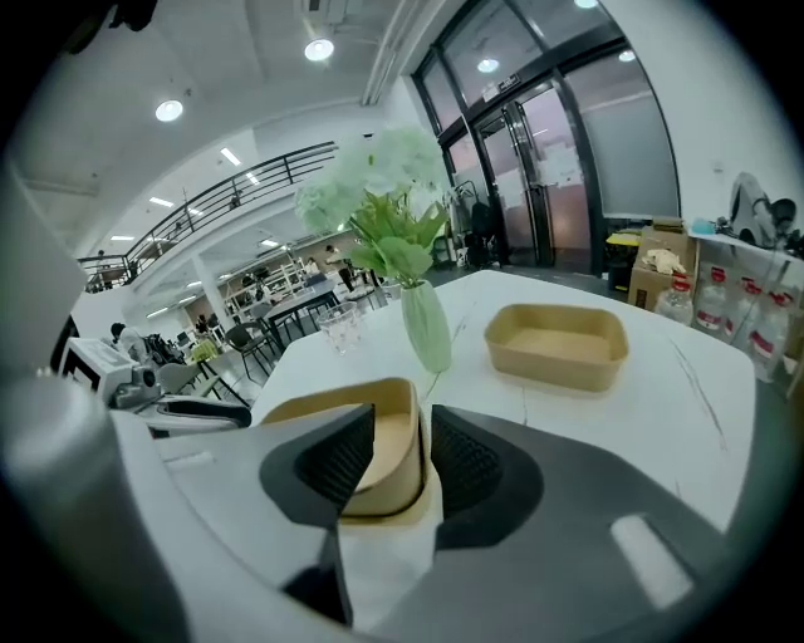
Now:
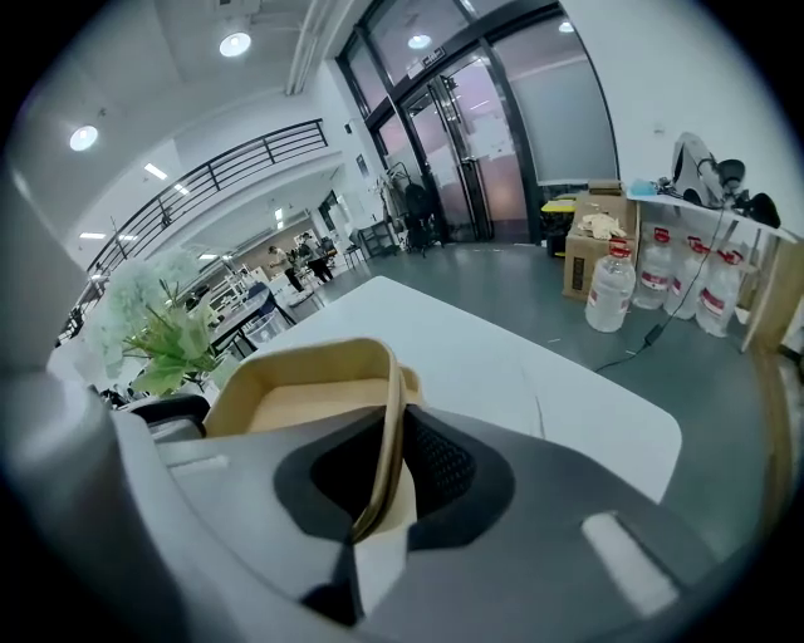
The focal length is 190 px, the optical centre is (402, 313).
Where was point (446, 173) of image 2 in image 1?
[513, 197]
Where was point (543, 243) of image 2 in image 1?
[604, 275]
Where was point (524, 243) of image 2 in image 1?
[584, 273]
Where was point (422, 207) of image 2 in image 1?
[488, 226]
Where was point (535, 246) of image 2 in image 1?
[596, 278]
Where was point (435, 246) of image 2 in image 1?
[493, 266]
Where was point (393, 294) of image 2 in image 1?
[515, 282]
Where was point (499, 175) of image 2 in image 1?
[566, 203]
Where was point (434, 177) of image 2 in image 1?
[500, 199]
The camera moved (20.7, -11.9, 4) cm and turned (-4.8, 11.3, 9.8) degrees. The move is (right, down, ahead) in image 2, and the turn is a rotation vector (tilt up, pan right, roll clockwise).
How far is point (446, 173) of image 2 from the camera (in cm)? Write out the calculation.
Match in image 1: (513, 197)
Lens distortion: too large to triangulate
Depth by eye ≈ 248.3 cm
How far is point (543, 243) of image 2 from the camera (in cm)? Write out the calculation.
Match in image 1: (604, 275)
Lens distortion: too large to triangulate
Depth by eye ≈ 194.6 cm
